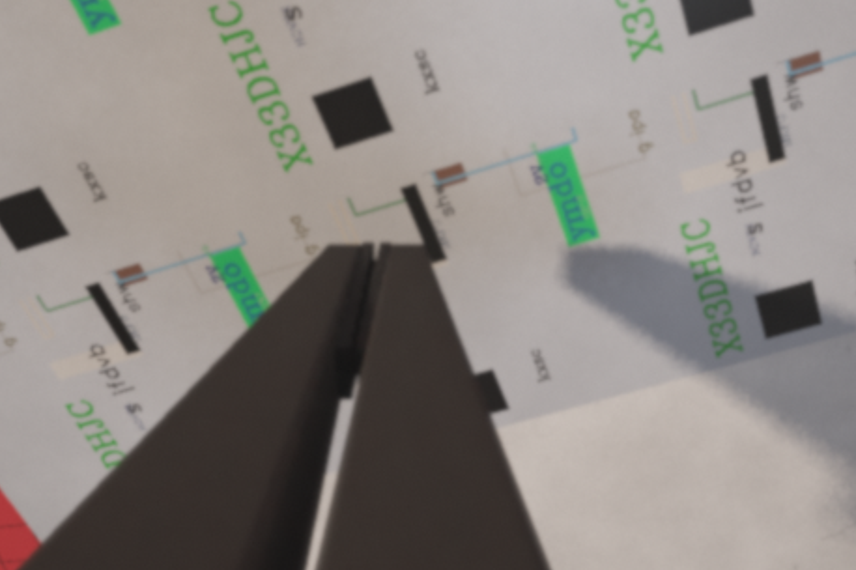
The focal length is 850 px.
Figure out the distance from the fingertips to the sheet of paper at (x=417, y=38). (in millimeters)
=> 51 mm
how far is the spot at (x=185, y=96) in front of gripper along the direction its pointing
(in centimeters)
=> 4.1 cm
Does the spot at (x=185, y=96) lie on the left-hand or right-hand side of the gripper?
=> left
